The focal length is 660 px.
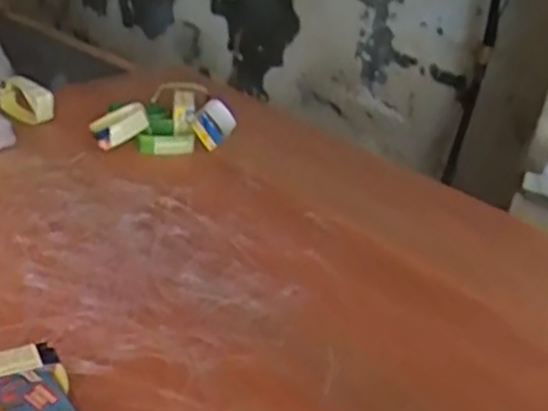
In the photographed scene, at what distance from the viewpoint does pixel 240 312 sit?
0.516m

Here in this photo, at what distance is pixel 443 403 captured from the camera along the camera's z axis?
0.463 meters

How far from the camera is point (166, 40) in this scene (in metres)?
1.948

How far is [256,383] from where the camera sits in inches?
17.77

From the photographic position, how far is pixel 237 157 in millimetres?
800

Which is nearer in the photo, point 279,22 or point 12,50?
point 12,50

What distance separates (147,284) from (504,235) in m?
0.353

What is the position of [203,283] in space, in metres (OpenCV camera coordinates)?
(-0.058, 0.064, 0.540)

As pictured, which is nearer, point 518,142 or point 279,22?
point 518,142

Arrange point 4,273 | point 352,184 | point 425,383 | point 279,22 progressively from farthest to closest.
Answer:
point 279,22 > point 352,184 > point 4,273 > point 425,383

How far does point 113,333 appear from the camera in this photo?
470 mm

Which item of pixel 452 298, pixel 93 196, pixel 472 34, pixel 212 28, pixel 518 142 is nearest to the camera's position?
pixel 452 298

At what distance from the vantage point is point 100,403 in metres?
0.413

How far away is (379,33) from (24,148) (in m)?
0.825

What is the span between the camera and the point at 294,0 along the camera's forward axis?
151.7cm

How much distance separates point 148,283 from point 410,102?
910mm

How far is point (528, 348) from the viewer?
1.703ft

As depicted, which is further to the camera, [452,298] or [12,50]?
[12,50]

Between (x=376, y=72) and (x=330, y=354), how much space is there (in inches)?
38.59

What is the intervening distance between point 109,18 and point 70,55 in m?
1.151

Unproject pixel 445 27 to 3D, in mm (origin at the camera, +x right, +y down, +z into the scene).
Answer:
(315, -327, 1208)

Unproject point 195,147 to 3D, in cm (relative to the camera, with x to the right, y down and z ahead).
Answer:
(-9.3, -6.9, 78.8)

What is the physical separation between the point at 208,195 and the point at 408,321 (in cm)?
25.1
